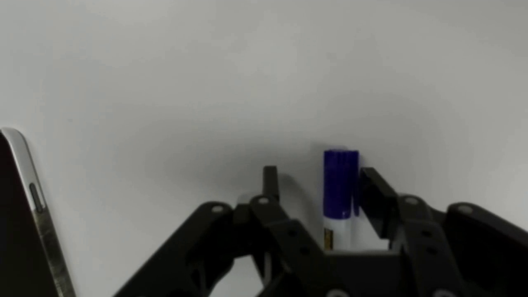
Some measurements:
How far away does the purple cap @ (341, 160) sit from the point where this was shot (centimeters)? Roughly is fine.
16

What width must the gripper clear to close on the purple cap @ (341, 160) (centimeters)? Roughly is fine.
2

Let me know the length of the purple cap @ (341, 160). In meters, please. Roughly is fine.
0.04

